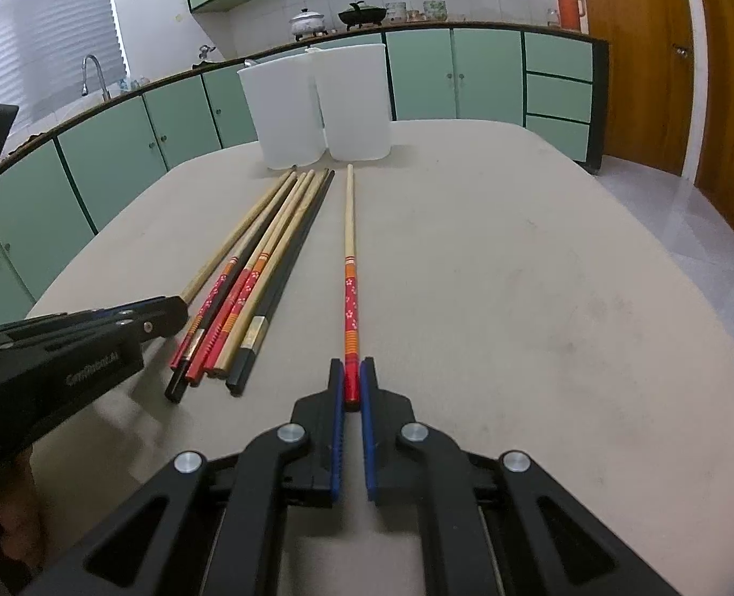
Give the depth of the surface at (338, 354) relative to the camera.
14.1 centimetres

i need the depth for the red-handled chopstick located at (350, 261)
18.4 centimetres

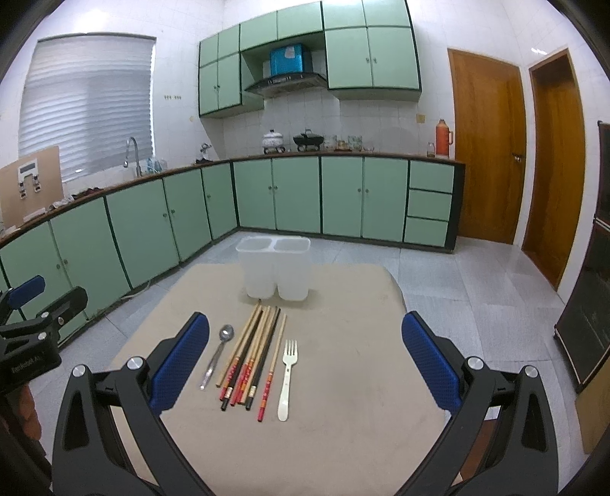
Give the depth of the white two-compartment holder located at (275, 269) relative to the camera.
48.5 centimetres

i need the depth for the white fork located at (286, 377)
32.2 centimetres

